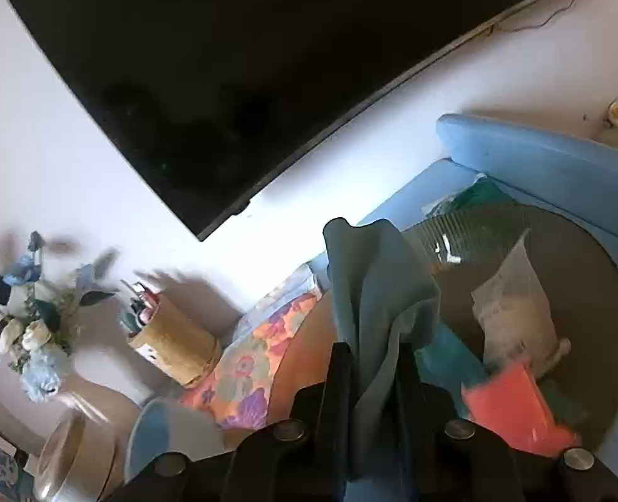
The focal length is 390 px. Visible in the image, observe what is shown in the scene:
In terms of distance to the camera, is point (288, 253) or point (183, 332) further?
point (288, 253)

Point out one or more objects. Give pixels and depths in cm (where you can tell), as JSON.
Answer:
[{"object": "round dark glass table", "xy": [607, 307]}, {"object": "coral-pink packet", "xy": [513, 410], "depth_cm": 17.4}, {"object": "white plastic bag", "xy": [516, 307], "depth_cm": 23.0}]

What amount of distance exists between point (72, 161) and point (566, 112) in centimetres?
81.9

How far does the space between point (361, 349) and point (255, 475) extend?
0.185ft

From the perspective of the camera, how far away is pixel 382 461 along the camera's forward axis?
0.297 feet

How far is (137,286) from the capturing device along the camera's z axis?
534 millimetres

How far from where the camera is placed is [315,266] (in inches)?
22.15

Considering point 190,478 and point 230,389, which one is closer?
point 190,478

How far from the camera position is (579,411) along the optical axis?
157 mm

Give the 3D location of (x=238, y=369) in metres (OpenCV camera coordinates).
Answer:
(-0.096, 0.156, 0.492)

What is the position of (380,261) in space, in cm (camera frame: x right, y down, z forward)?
(2.6, 0.4, 13.9)

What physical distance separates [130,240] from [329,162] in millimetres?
311

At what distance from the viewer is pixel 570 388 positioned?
0.581 feet

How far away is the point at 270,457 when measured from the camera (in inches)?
2.77

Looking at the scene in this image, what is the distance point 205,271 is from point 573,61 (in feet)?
2.397

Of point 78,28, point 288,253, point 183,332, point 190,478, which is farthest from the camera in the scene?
point 288,253

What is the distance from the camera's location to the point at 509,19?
0.469 metres

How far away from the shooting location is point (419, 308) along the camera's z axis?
122 mm
